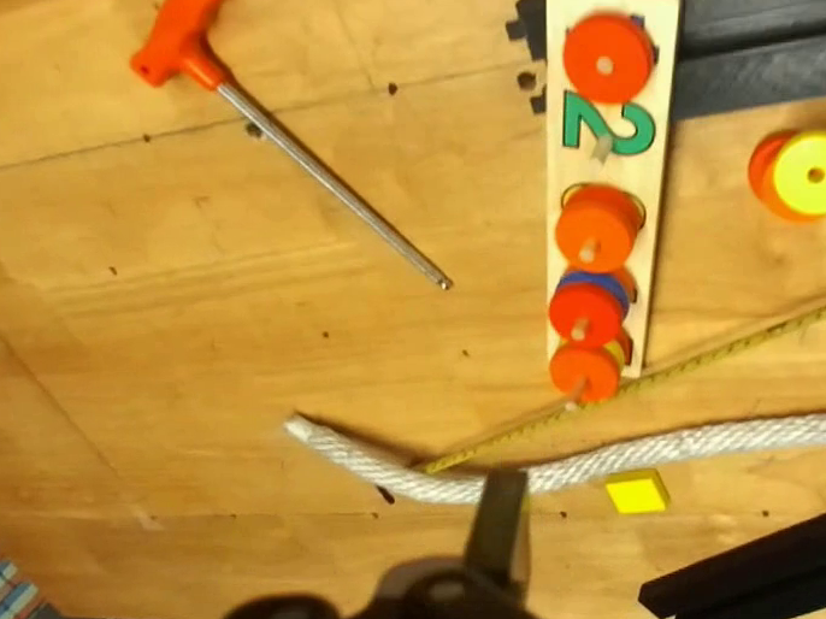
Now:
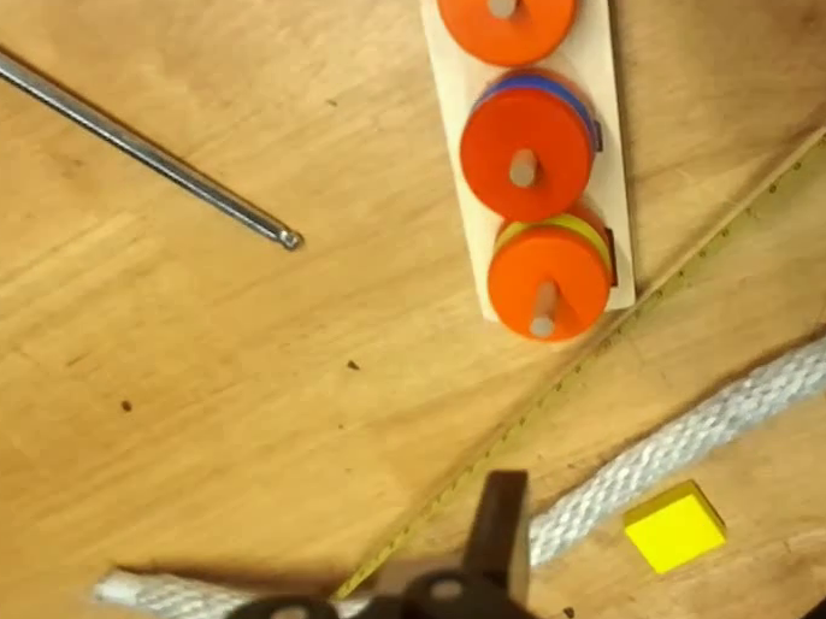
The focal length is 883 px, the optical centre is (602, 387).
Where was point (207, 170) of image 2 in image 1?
[405, 235]
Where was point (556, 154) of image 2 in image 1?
[601, 320]
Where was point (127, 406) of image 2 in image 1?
[326, 335]
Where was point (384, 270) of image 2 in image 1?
[496, 312]
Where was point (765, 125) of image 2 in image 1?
[741, 305]
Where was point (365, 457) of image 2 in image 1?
[460, 400]
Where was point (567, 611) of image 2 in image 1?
[562, 513]
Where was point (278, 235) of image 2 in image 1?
[438, 281]
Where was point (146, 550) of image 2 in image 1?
[316, 409]
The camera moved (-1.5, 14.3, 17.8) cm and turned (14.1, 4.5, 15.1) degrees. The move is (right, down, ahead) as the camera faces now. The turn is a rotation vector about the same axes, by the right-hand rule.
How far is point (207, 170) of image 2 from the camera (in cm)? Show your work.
Match in image 1: (405, 235)
Lens distortion: small
Without the rotation = (405, 235) rotated by (-14.1, -4.5, -15.1) degrees = (327, 517)
Parallax in y = 517 - 170 = 347 px
Pixels from centre = 517 - 387 = 130 px
Depth = (focal length * move down - pixels from centre * move ahead) / parallax = (883 * 14.3 - 130 * 17.8) / 347 = (12626.9 - 2314) / 347 = 10312.9 / 347 = 29.7 cm
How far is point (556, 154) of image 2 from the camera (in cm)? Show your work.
Match in image 1: (601, 320)
Lens distortion: small
Without the rotation = (601, 320) rotated by (-14.1, -4.5, -15.1) degrees = (543, 549)
Parallax in y = 549 - 154 = 395 px
Pixels from centre = 549 - 387 = 162 px
Depth = (focal length * move down - pixels from centre * move ahead) / parallax = (883 * 14.3 - 162 * 17.8) / 395 = (12626.9 - 2883.6) / 395 = 9743.3 / 395 = 24.7 cm
